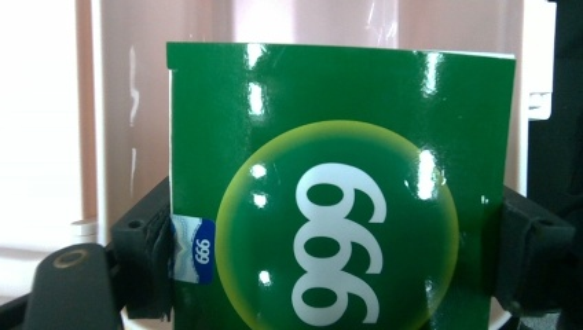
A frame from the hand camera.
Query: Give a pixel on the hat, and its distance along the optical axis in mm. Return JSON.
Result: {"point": null, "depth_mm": null}
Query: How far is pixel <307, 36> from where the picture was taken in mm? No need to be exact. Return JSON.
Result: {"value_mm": 226}
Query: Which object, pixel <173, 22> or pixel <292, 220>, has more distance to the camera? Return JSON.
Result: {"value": "pixel <173, 22>"}
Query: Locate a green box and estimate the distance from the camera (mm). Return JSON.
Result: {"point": [343, 193], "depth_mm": 68}
